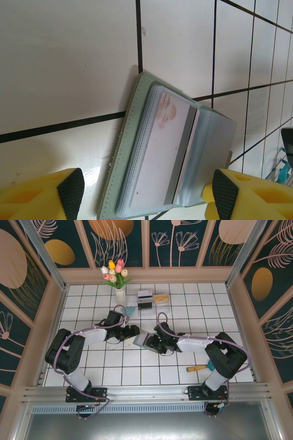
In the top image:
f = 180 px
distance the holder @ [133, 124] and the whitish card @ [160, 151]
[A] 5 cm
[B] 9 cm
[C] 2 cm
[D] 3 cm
D
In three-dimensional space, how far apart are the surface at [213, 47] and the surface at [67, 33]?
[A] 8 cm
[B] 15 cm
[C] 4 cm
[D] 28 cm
B
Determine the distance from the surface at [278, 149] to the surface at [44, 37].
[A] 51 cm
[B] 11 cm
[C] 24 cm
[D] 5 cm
A
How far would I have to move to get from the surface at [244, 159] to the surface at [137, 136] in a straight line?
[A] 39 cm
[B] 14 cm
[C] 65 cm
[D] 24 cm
D
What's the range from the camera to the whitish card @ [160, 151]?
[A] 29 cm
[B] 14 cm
B
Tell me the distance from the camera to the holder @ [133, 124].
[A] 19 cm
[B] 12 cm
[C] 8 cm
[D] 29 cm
B
